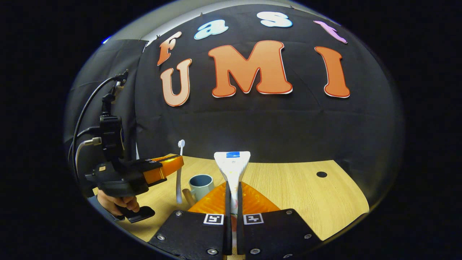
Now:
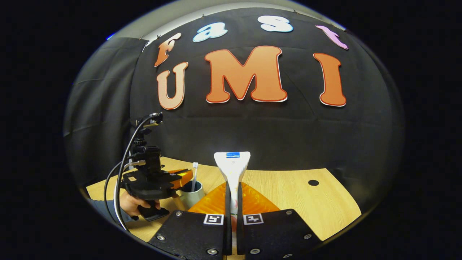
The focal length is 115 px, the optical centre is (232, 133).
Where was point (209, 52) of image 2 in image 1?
[212, 48]
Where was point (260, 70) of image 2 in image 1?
[264, 64]
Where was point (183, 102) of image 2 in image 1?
[189, 98]
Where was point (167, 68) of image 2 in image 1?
[170, 65]
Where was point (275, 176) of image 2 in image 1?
[284, 168]
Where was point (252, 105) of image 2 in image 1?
[259, 98]
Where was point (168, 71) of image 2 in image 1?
[172, 69]
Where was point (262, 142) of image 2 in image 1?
[270, 134]
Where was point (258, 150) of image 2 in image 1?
[266, 142]
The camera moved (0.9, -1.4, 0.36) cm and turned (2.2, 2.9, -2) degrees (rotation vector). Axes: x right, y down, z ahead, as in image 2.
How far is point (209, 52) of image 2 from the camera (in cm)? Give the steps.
In image 1: (212, 48)
Lens distortion: too large to triangulate
Estimated depth ≈ 43.1 cm
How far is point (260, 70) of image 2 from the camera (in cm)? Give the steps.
In image 1: (264, 64)
Lens distortion: too large to triangulate
Estimated depth ≈ 39.4 cm
